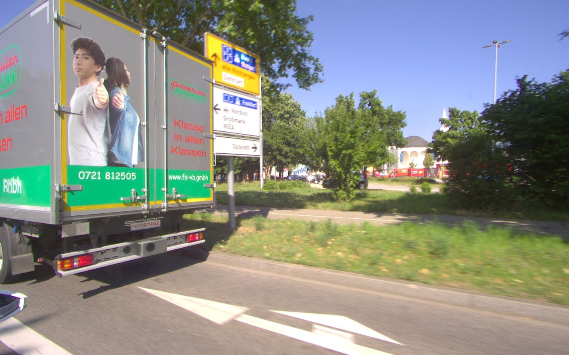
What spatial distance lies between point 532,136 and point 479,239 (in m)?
6.88

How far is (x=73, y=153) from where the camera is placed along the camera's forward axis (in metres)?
3.24

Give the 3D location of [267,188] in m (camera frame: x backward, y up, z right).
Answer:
(-26.01, -0.47, -1.53)

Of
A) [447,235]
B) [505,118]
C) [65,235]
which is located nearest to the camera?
[65,235]

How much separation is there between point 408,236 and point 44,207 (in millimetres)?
6411

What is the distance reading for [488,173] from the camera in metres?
10.7

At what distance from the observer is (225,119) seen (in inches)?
304

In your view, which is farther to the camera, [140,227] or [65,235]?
[65,235]

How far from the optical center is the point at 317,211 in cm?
1250

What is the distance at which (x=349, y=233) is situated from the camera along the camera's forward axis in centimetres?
688

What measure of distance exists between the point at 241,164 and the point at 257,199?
33.3 metres

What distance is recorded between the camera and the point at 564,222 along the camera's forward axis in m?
8.79

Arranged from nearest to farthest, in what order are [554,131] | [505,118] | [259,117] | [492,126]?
1. [259,117]
2. [554,131]
3. [505,118]
4. [492,126]

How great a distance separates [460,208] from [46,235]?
38.9 feet

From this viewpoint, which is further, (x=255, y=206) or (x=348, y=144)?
(x=255, y=206)

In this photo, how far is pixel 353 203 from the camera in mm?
14743

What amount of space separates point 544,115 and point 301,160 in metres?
9.24

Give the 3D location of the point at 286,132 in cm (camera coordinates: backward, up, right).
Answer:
(-4114, 678, 21)

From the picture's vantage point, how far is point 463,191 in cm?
1142

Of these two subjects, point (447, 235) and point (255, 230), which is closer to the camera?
point (447, 235)

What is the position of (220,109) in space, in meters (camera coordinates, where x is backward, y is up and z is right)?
(-5.42, 1.31, -1.19)

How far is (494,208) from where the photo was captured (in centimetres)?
1109

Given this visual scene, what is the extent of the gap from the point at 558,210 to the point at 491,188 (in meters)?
2.11
